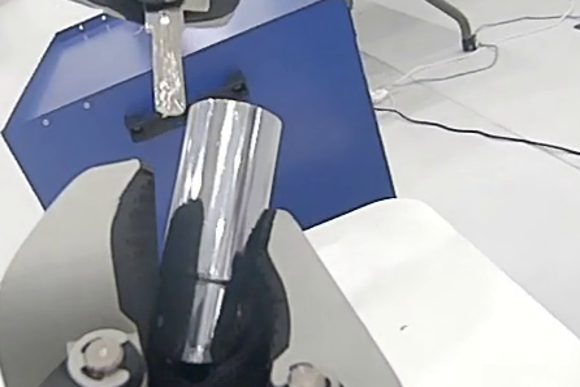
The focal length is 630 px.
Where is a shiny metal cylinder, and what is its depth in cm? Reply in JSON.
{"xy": [212, 241], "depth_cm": 11.3}
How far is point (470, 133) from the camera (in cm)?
201.0
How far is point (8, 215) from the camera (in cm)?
278.6
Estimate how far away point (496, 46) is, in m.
2.48
